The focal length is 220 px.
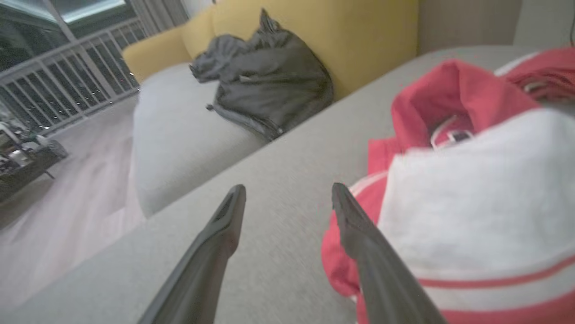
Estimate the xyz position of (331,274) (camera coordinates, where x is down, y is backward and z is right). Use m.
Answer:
(0.074, -0.137, 0.028)

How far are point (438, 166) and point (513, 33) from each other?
897 millimetres

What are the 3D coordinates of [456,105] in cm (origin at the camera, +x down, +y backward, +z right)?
(-4.1, -17.4, 13.8)

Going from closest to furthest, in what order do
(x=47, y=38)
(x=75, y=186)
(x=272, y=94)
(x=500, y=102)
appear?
1. (x=500, y=102)
2. (x=272, y=94)
3. (x=75, y=186)
4. (x=47, y=38)

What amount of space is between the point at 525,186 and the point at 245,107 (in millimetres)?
484

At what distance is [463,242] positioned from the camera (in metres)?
0.105

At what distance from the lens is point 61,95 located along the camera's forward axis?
294.3cm

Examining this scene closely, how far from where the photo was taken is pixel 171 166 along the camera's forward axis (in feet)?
1.609

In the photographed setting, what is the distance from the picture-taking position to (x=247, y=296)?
0.582ft

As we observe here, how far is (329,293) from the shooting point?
0.161 m

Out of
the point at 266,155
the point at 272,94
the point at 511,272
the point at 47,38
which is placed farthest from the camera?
the point at 47,38

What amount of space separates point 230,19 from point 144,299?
119.5 centimetres

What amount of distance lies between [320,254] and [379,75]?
1.969 ft

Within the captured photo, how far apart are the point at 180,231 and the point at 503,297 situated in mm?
289

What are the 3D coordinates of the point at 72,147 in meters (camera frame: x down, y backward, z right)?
(-0.106, -2.472, -2.509)

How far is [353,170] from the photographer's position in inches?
9.88

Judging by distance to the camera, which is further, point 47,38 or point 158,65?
point 47,38

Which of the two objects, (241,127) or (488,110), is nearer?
(488,110)

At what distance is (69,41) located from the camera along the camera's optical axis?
2.810 meters

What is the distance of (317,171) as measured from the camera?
270 millimetres

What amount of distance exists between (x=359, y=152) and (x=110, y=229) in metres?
1.215

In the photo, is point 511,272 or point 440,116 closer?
point 511,272

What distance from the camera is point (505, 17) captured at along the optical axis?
588mm
